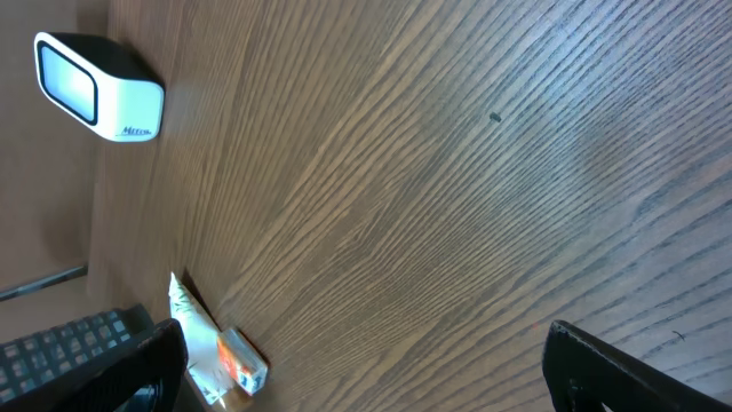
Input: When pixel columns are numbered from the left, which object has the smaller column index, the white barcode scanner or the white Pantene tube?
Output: The white barcode scanner
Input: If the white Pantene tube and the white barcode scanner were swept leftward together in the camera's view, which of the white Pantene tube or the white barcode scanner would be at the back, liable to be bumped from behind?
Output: The white Pantene tube
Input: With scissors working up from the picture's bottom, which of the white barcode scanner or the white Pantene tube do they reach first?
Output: The white Pantene tube
